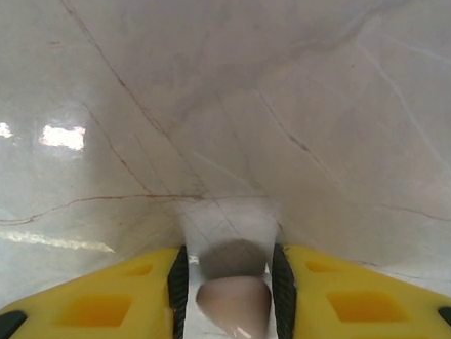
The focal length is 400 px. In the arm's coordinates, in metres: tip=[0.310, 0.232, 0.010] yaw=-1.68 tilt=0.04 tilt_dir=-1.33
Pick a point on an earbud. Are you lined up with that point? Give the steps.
Earbud: pixel (234, 303)
Where the gripper would land: (228, 266)
Offset right in the picture ≈ 0.001 m
Offset up in the picture ≈ -0.002 m
Picture right, in the arm's axes = (cos(yaw), sin(yaw)) = (cos(-1.68), sin(-1.68)) = (-0.109, -0.994)
Picture up, in the arm's axes = (-sin(yaw), cos(yaw)) = (0.994, -0.109)
Move = offset right · picture right + offset up · picture up = 0.001 · (-0.109, -0.994) + (-0.002) · (0.994, -0.109) = (-0.002, -0.001) m
Target = tip + move = (0.310, 0.232) + (-0.002, -0.001) = (0.308, 0.231) m
Distance to move = √((-0.002)² + (-0.001)²) = 0.002 m
Lined up (within 0.02 m)? 0.002 < 0.02, so yes
